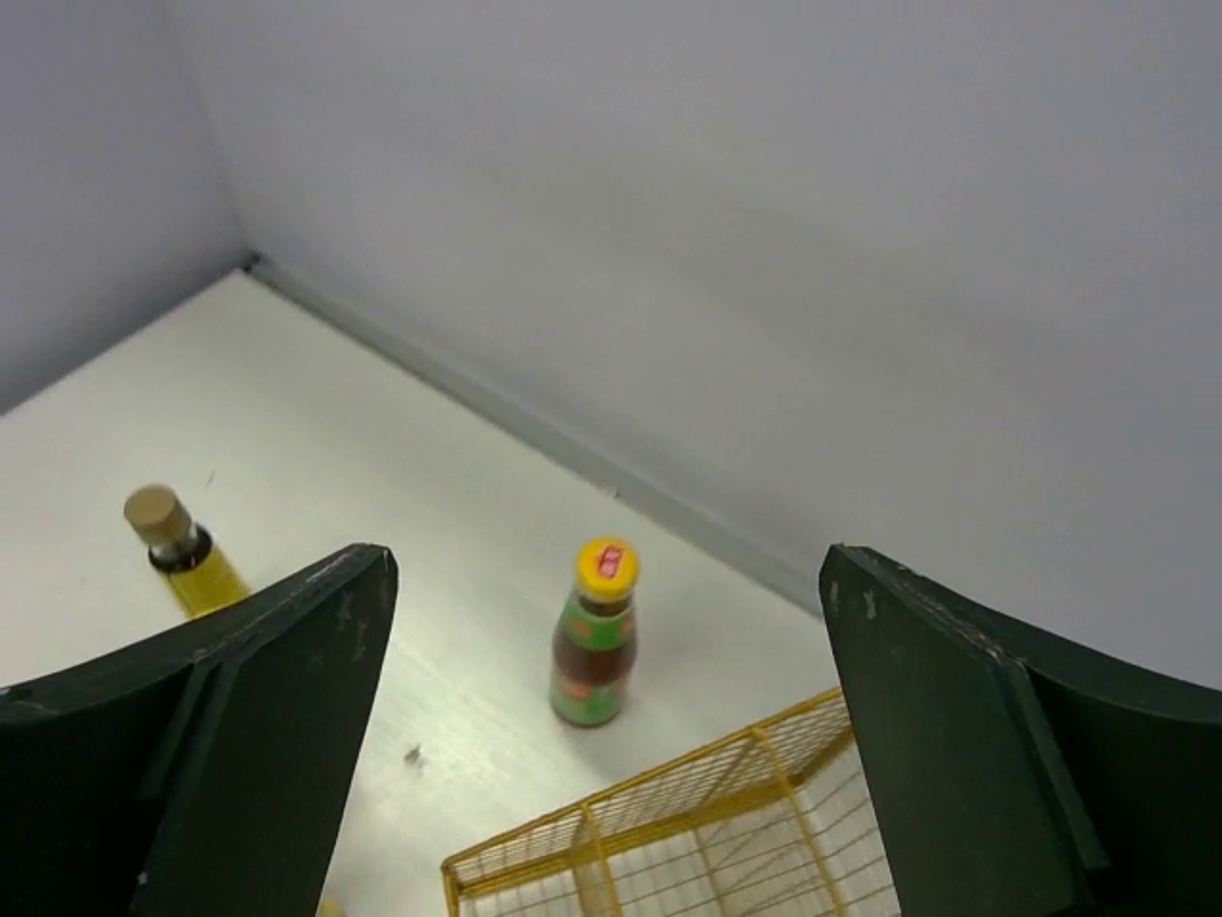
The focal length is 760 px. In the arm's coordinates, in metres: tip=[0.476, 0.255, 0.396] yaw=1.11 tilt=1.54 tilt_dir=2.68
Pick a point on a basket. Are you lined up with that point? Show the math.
Basket: pixel (757, 822)
Spot straight below the gripper: (550, 896)
Error right in the picture ≈ 0.131 m
Error up in the picture ≈ 0.044 m
Picture right, in the arm's axes = (cos(yaw), sin(yaw)) = (cos(1.11), sin(1.11)) = (0.445, 0.896)
Picture up, in the arm's axes = (-sin(yaw), cos(yaw)) = (-0.896, 0.445)
Move = error right * picture right + error up * picture up = 0.131 * (0.445, 0.896) + 0.044 * (-0.896, 0.445) = (0.019, 0.137) m
Target = tip + move = (0.476, 0.255) + (0.019, 0.137) = (0.495, 0.392) m
Length of the move = sqrt(0.019^2 + 0.137^2) = 0.138 m
Lined up (within 0.02 m)? 0.138 >= 0.02, so no
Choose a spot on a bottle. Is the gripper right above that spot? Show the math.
Bottle: pixel (596, 631)
Spot straight below the gripper: (550, 896)
Error right in the picture ≈ 0.016 m
Error up in the picture ≈ 0.106 m
Picture right, in the arm's axes = (cos(yaw), sin(yaw)) = (cos(1.11), sin(1.11)) = (0.445, 0.896)
Picture up, in the arm's axes = (-sin(yaw), cos(yaw)) = (-0.896, 0.445)
Move = error right * picture right + error up * picture up = 0.016 * (0.445, 0.896) + 0.106 * (-0.896, 0.445) = (-0.088, 0.062) m
Target = tip + move = (0.476, 0.255) + (-0.088, 0.062) = (0.388, 0.317) m
Length of the move = sqrt((-0.088)^2 + 0.062^2) = 0.108 m
Lined up (within 0.02 m)? 0.108 >= 0.02, so no
